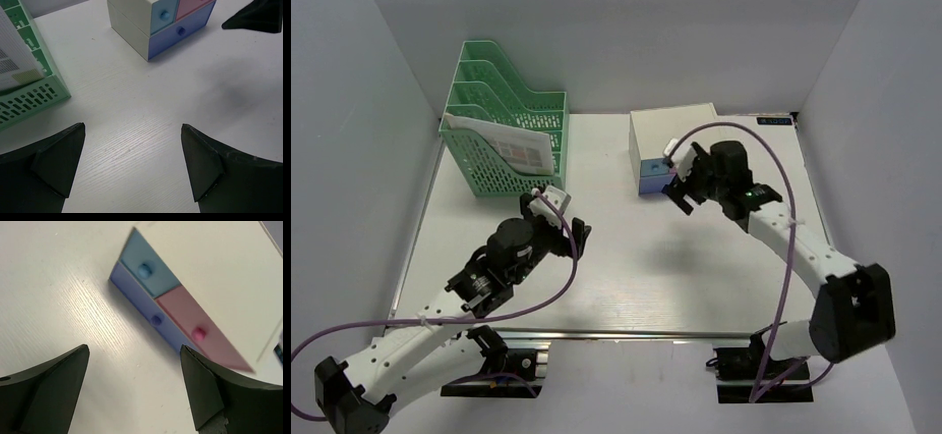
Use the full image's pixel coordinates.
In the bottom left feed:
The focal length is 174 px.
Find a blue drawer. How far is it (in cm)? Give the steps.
Pixel: (145, 270)
Edges: (127, 243), (167, 290)
Size in the image = √((167 − 127)² + (290 − 243)²) = 62 px
Actual size ≈ 7.1 cm
Distance from the camera = focal length × actual size ÷ size in the image = 174 × 7.1 ÷ 62 = 19.9 cm
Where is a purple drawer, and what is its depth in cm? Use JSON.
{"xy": [155, 320], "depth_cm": 29.8}
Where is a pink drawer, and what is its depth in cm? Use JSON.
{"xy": [194, 317], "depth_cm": 21.4}
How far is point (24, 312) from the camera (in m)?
0.269
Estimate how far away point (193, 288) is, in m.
0.193
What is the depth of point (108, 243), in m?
0.325
